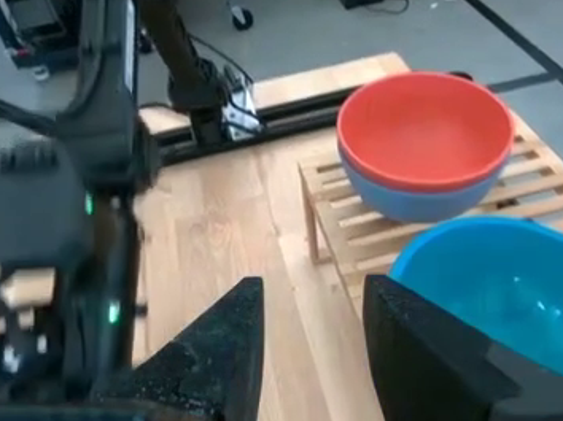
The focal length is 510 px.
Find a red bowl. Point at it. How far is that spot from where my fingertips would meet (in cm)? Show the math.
Where the fingertips would meet: at (310, 295), depth ~ 10.9 cm
Red bowl: at (423, 123), depth ~ 50.7 cm
Forward = object depth - fingertip depth = 50.7 - 10.9 = 39.8 cm
Right of the fingertips ~ 15.1 cm
Down from the fingertips ~ -10.2 cm
Distance = sqrt(forward**2 + right**2 + down**2) = sqrt(39.8**2 + 15.1**2 + (-10.2)**2) = 43.8 cm
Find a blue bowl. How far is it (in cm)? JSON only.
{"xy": [511, 275], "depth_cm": 35.1}
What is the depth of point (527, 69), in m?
2.299
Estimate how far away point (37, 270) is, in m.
0.297
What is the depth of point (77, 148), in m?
0.372
